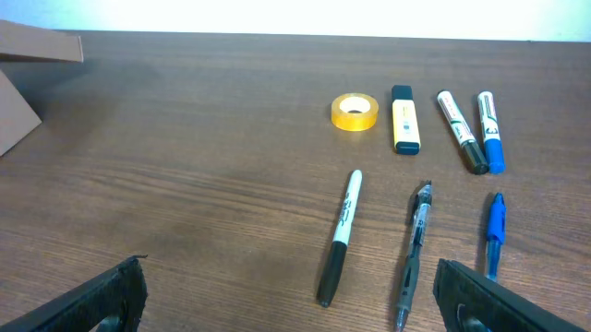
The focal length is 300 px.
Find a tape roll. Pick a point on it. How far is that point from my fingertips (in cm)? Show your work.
Where the fingertips would meet: pixel (292, 274), depth ≈ 9.5 cm
Tape roll: pixel (355, 107), depth ≈ 36.2 cm
Forward = object depth - fingertip depth = 36.2 - 9.5 = 26.7 cm
Right of the fingertips ≈ 7.6 cm
Down from the fingertips ≈ -10.4 cm
Total distance = √(forward² + right² + down²) = √(26.7² + 7.6² + (-10.4)²) = 29.6 cm
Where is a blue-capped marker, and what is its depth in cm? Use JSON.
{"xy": [493, 146], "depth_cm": 30.0}
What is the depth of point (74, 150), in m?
0.360
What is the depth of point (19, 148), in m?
0.370
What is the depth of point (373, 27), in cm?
54.3
